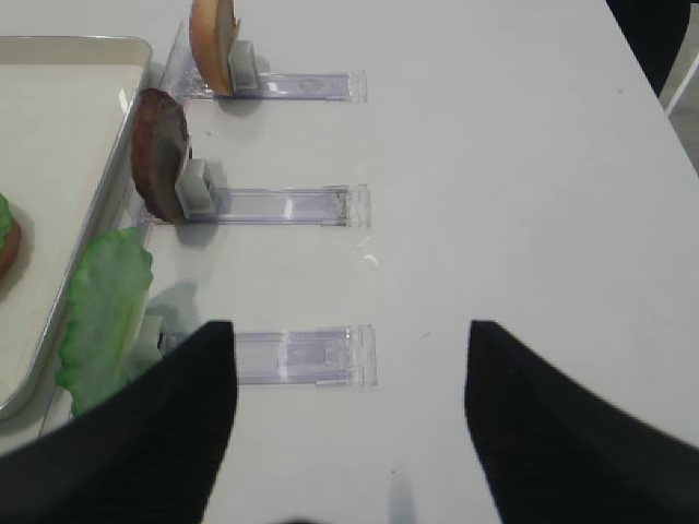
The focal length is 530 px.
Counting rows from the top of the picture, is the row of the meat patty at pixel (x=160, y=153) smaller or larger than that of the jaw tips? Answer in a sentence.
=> The row number is smaller for the meat patty at pixel (x=160, y=153).
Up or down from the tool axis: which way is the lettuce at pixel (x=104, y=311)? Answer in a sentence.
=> You'd move down.
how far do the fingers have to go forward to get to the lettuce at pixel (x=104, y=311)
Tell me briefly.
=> Close to 13.5 centimetres.
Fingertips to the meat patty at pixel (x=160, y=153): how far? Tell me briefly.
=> 26.8 centimetres from the fingertips.
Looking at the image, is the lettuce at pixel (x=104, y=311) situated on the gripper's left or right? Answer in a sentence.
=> It's left for the lettuce at pixel (x=104, y=311).
